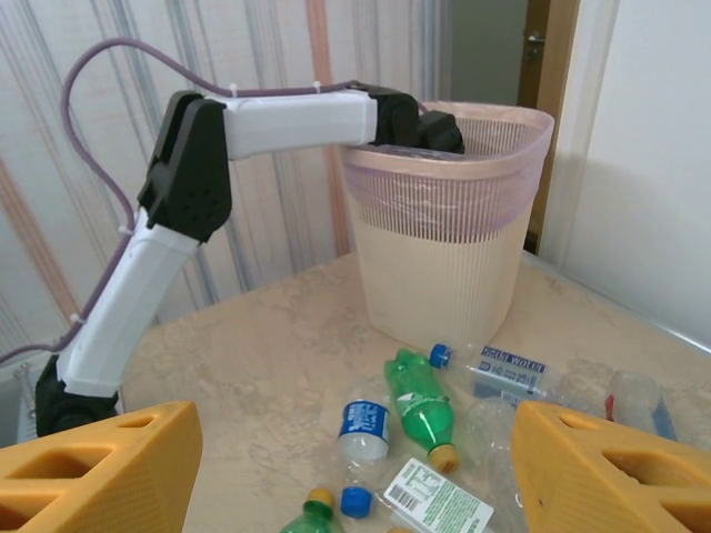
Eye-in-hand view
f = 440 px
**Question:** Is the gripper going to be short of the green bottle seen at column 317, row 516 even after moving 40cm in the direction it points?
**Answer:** no

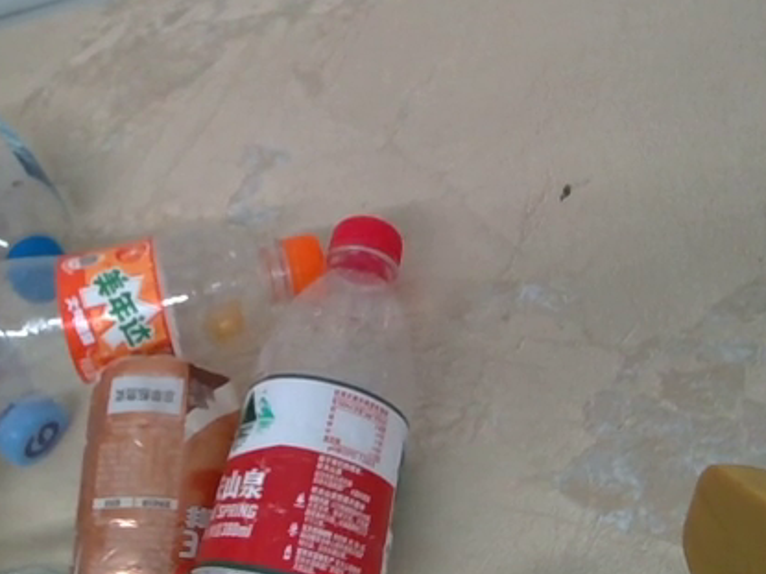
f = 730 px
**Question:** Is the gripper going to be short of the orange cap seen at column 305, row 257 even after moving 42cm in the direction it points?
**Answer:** no

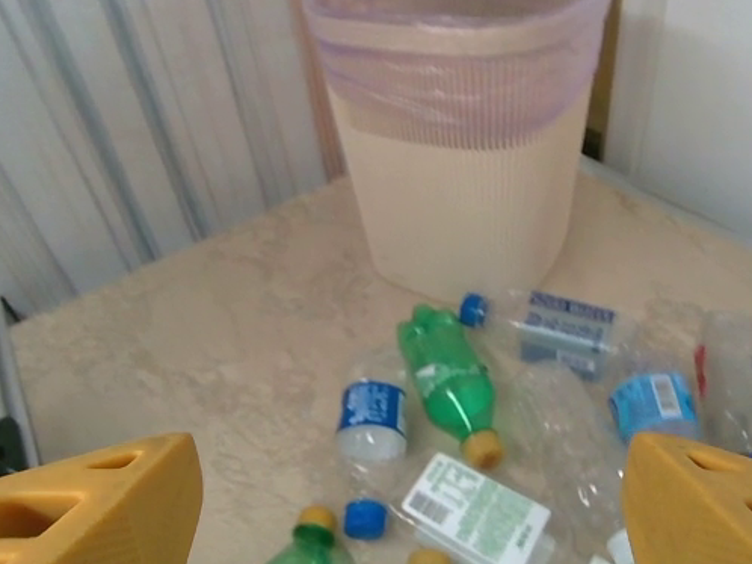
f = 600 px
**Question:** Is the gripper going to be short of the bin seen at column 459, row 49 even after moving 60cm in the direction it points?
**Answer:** no

